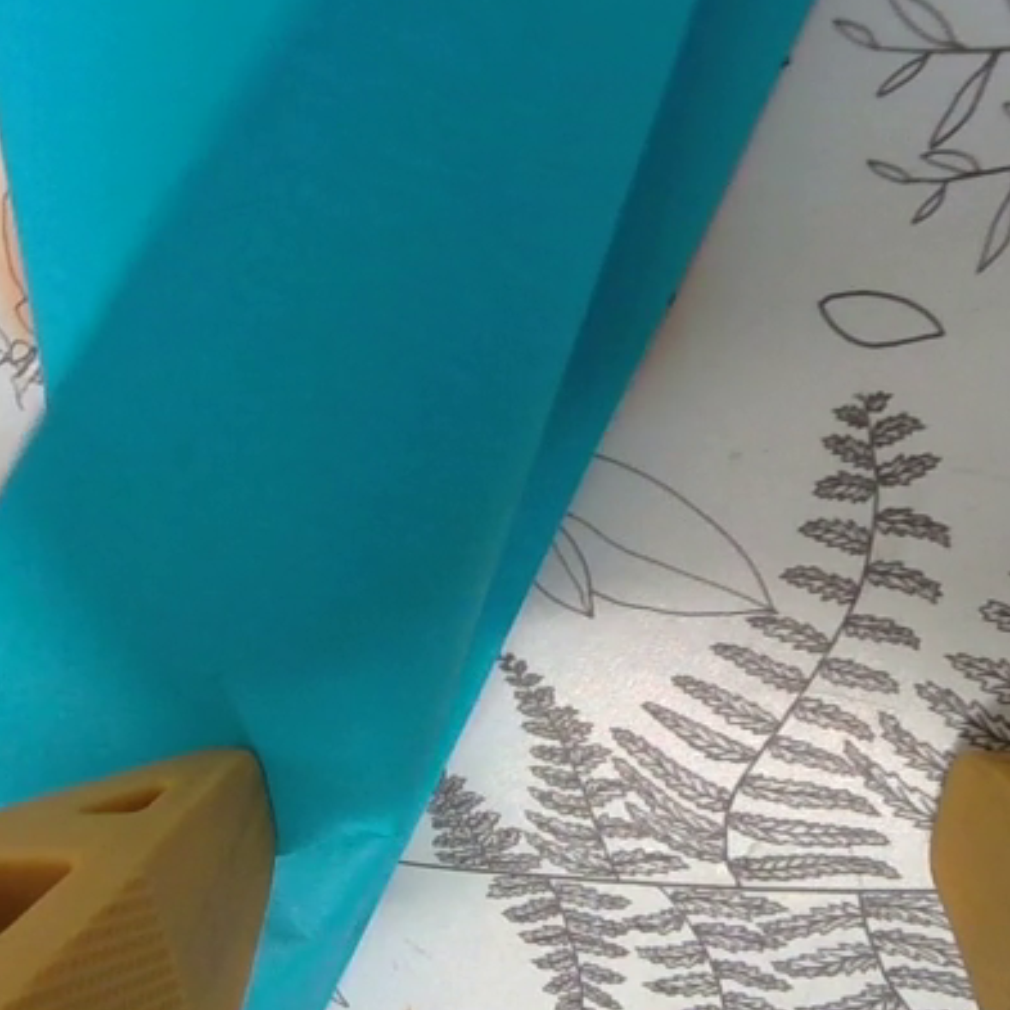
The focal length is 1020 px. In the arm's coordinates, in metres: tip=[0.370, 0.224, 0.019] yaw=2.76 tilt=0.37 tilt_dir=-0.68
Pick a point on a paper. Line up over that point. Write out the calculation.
Paper: pixel (818, 301)
Spot straight below the gripper: (640, 746)
Offset right in the image ≈ 0.015 m
Offset up in the image ≈ 0.046 m
Image right, in the arm's axes = (cos(yaw), sin(yaw)) = (cos(2.76), sin(2.76)) = (-0.928, 0.372)
Image up, in the arm's axes = (-sin(yaw), cos(yaw)) = (-0.372, -0.928)
Move = offset right × image right + offset up × image up = 0.015 × (-0.928, 0.372) + 0.046 × (-0.372, -0.928) = (-0.031, -0.037) m
Target = tip + move = (0.370, 0.224) + (-0.031, -0.037) = (0.339, 0.187) m
Length of the move = √((-0.031)² + (-0.037)²) = 0.048 m
Lined up already (within 0.02 m)? 0.048 ≥ 0.02, so no
